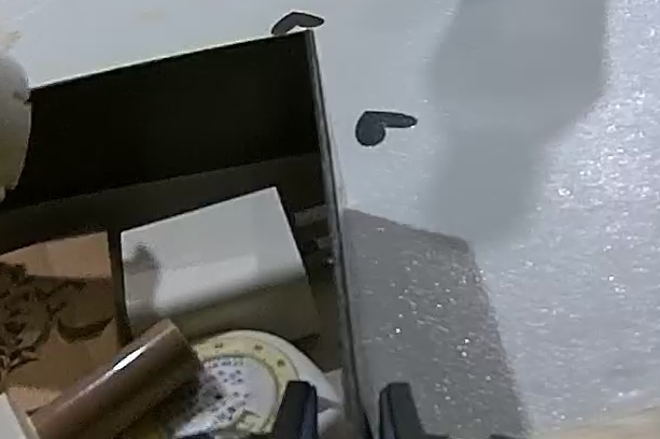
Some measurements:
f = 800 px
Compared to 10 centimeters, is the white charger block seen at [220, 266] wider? No
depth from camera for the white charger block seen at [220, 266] Approximately 21.9 centimeters
